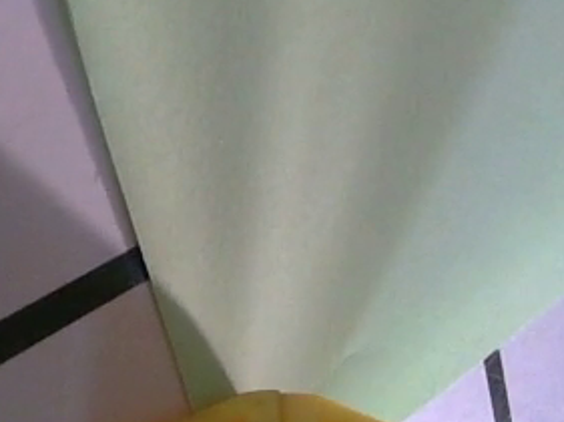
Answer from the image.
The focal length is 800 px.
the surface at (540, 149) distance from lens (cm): 12.7
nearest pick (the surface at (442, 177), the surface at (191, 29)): surface at (191, 29)
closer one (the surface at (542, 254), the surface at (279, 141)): surface at (279, 141)
